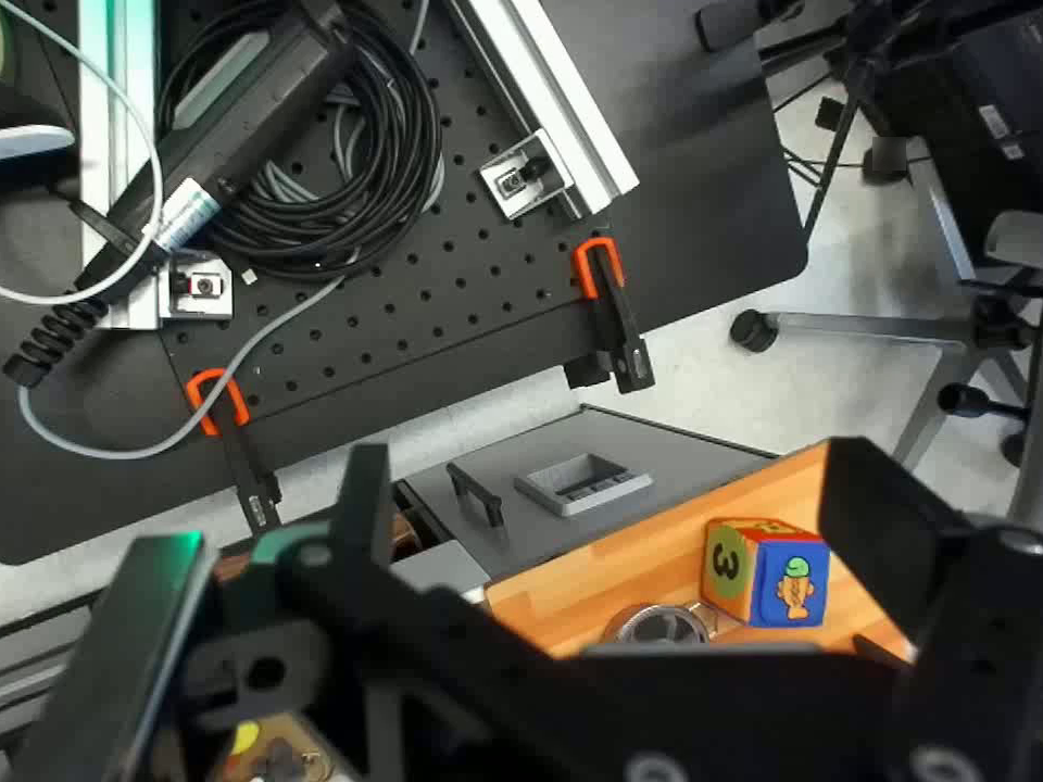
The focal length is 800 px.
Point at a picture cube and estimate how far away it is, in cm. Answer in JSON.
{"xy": [765, 571], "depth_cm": 66.2}
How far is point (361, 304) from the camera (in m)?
0.537
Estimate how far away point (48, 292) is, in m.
0.484
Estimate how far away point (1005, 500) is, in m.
1.519
